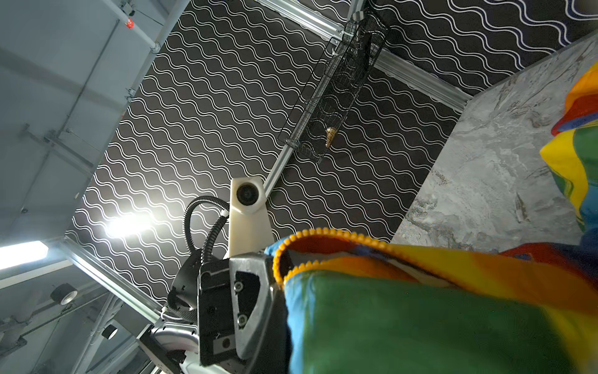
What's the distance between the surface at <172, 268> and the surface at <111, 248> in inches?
approximately 8.9in
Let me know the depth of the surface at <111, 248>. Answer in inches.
approximately 28.0in
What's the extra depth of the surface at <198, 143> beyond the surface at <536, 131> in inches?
approximately 14.0in
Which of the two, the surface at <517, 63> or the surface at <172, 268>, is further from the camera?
the surface at <172, 268>
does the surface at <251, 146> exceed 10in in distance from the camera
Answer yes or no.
yes
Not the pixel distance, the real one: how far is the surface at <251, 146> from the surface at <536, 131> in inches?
approximately 24.7in
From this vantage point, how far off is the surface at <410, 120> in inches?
approximately 26.0in
